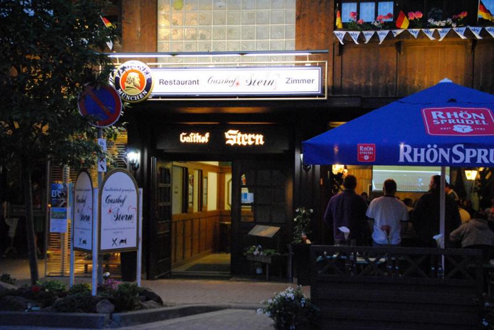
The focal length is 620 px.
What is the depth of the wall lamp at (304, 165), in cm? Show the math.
Edges: (299, 155), (311, 169)
Real size: about 33.9 cm
Size in the image = sqrt((311 - 299)^2 + (169 - 155)^2) = 18 px
Depth = focal length * real size / size in the image = 620 * 33.9 / 18 = 1167.7 cm
